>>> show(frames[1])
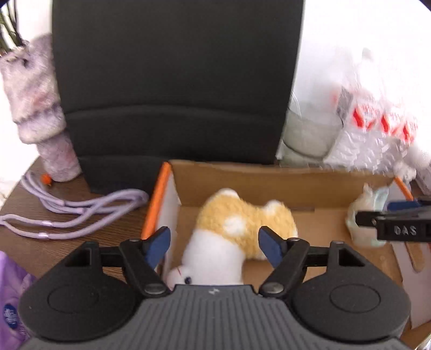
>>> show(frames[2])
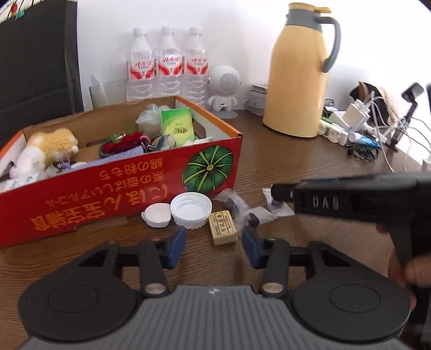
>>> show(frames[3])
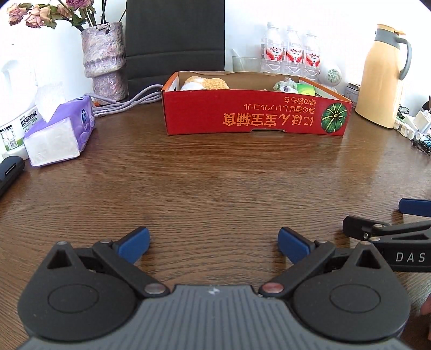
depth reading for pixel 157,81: 454 mm
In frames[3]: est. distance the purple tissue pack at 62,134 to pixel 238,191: 257 mm
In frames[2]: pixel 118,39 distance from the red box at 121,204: 388 mm
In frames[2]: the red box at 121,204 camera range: 182 mm
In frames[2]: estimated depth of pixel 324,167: 313 mm
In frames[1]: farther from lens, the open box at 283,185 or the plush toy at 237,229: The open box
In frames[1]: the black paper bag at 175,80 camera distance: 162 mm
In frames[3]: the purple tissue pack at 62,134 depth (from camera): 224 mm
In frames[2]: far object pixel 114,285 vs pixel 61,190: Pixel 61,190
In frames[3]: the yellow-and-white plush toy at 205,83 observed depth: 401 mm
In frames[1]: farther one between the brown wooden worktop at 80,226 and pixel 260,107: The brown wooden worktop at 80,226
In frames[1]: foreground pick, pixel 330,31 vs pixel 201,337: Pixel 201,337
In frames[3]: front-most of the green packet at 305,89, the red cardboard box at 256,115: The red cardboard box
